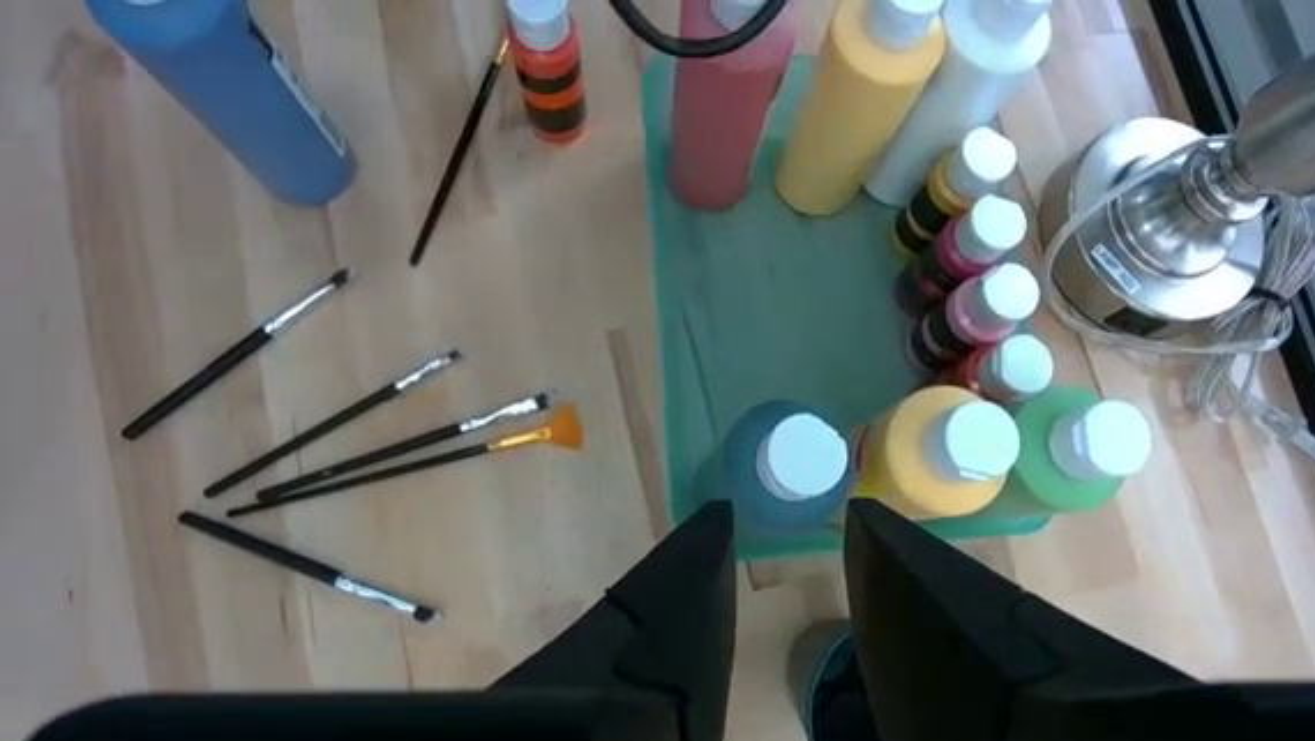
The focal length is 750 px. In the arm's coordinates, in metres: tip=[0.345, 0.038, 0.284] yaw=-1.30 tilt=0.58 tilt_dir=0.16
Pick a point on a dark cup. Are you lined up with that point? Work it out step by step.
Dark cup: at (836, 716)
Going straight down, the gripper lands at: (715, 562)
Gap right in the picture ≈ 0.058 m
Gap up in the picture ≈ -0.073 m
Picture right, in the arm's axes = (cos(yaw), sin(yaw)) = (cos(-1.30), sin(-1.30)) = (0.267, -0.964)
Picture up, in the arm's axes = (-sin(yaw), cos(yaw)) = (0.964, 0.267)
Move = gap right * picture right + gap up * picture up = 0.058 * (0.267, -0.964) + (-0.073) * (0.964, 0.267) = (-0.055, -0.075) m
Target = tip + move = (0.345, 0.038) + (-0.055, -0.075) = (0.290, -0.037) m
Length of the move = sqrt((-0.055)^2 + (-0.075)^2) = 0.093 m
Lined up (within 0.02 m)? 0.093 >= 0.02, so no
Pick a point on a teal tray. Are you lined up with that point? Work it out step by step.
Teal tray: at (690, 301)
Going straight down, the gripper lands at: (715, 562)
Gap right in the picture ≈ -0.015 m
Gap up in the picture ≈ 0.144 m
Picture right, in the arm's axes = (cos(yaw), sin(yaw)) = (cos(-1.30), sin(-1.30)) = (0.267, -0.964)
Picture up, in the arm's axes = (-sin(yaw), cos(yaw)) = (0.964, 0.267)
Move = gap right * picture right + gap up * picture up = -0.015 * (0.267, -0.964) + 0.144 * (0.964, 0.267) = (0.135, 0.053) m
Target = tip + move = (0.345, 0.038) + (0.135, 0.053) = (0.480, 0.091) m
Length of the move = sqrt(0.135^2 + 0.053^2) = 0.145 m
Lined up (within 0.02 m)? 0.145 >= 0.02, so no
